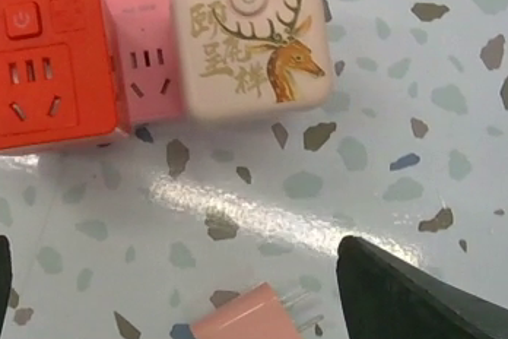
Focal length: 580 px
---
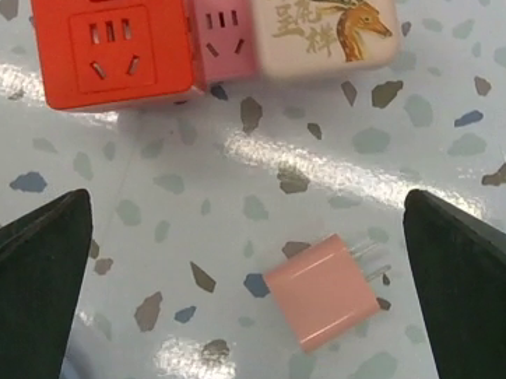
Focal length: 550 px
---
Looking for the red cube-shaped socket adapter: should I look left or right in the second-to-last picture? left
